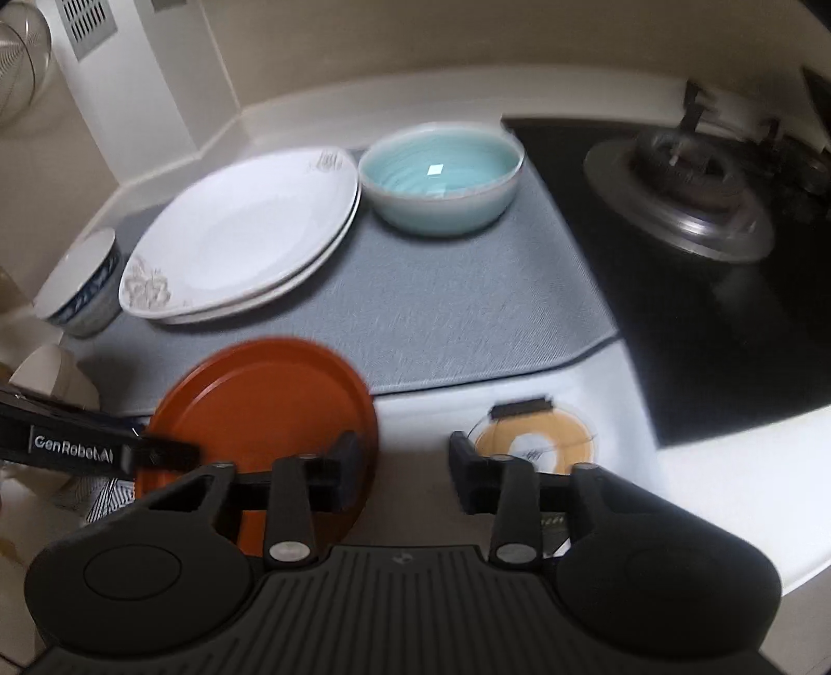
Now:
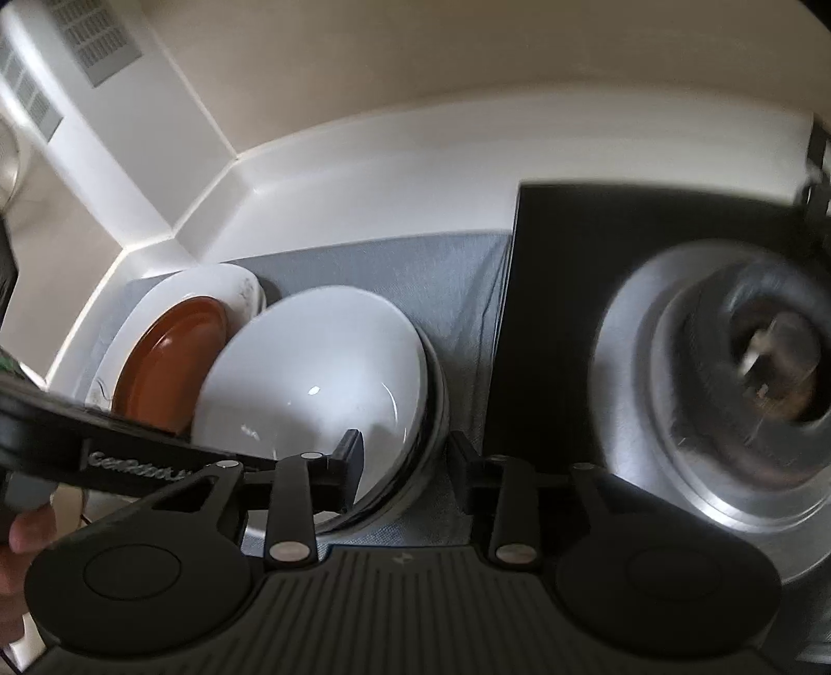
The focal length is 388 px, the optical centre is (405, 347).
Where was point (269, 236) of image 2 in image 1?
hidden
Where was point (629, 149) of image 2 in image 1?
[562, 104]
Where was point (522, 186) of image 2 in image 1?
[503, 118]
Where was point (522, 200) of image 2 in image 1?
[505, 127]
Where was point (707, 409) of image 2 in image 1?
[661, 177]
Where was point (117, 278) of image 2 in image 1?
[112, 213]
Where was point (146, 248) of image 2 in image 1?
[150, 180]
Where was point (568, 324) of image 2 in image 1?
[565, 168]
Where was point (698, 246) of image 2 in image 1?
[622, 140]
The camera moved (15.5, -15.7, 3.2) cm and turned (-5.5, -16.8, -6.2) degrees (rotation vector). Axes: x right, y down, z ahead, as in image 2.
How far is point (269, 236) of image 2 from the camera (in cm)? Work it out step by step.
Match in image 1: hidden, so can't triangulate
Depth: about 36.8 cm
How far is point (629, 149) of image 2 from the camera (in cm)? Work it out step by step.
Match in image 1: (562, 104)
Lens distortion: too large to triangulate
Depth: about 26.4 cm
